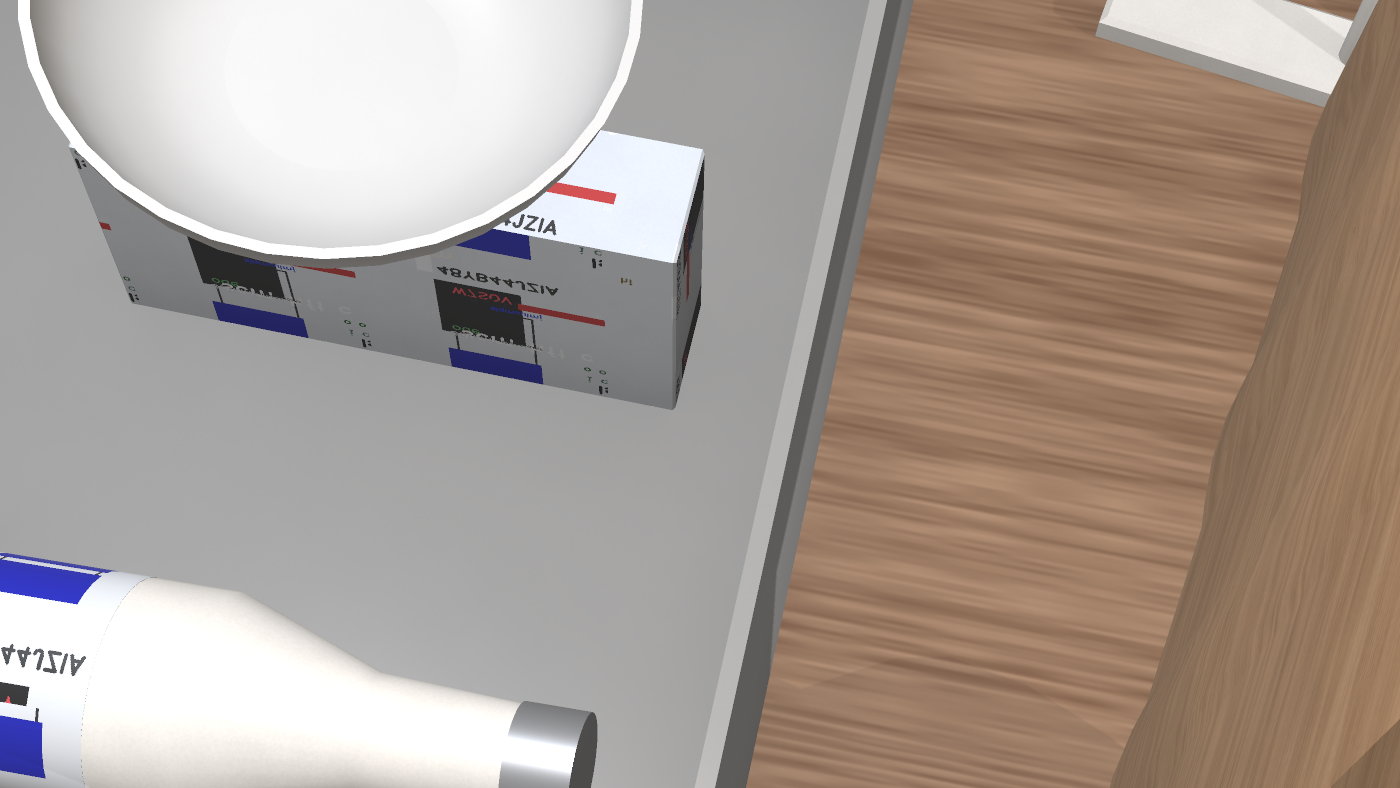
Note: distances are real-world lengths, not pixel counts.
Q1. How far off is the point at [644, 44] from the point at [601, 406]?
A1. I'd say 5.1 inches.

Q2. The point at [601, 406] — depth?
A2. The depth is 28.2 inches.

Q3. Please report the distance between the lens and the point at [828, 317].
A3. 23.6 inches or so.

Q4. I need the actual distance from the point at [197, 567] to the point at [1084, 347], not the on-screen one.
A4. I get 10.9 inches.

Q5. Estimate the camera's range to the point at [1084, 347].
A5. Depth: 28.6 inches.

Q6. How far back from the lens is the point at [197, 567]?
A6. The camera is 27.3 inches from the point at [197, 567].

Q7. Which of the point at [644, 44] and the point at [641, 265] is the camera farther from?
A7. The point at [644, 44] lies farther out.

